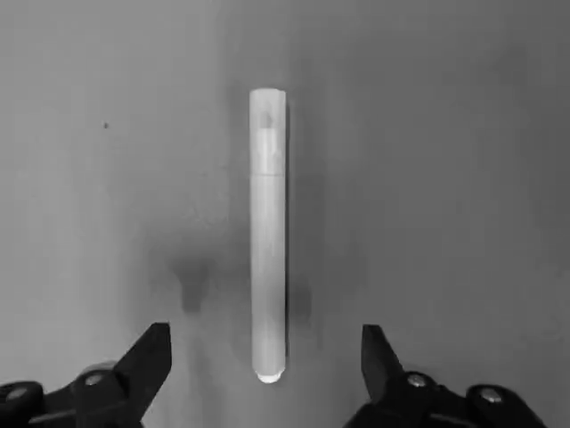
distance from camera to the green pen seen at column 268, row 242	6 inches.
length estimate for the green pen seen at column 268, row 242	5 inches.
